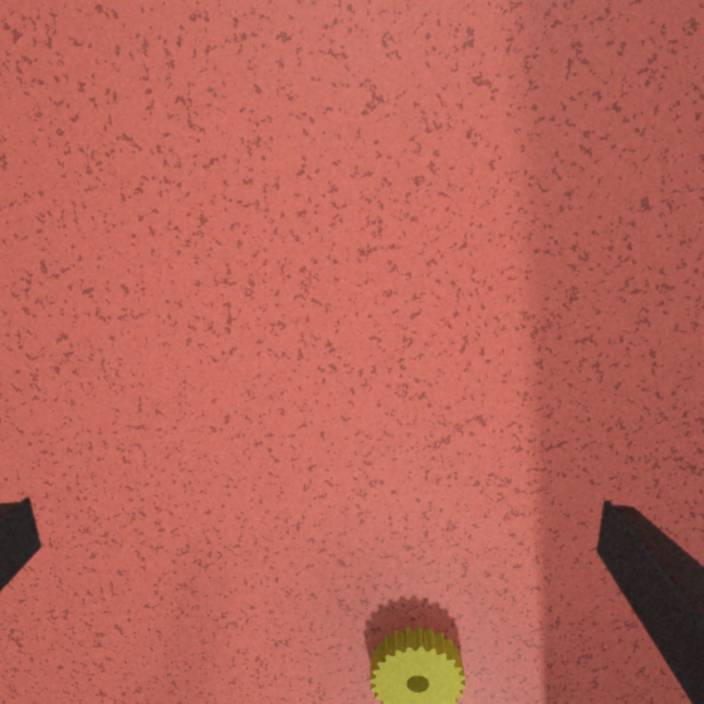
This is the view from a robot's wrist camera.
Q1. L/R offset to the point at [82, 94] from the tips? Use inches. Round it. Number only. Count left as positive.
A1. 3

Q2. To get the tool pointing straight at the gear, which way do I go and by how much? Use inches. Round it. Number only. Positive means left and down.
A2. (-1, 5)

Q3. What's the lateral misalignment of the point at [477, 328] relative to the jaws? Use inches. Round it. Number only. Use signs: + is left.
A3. -2

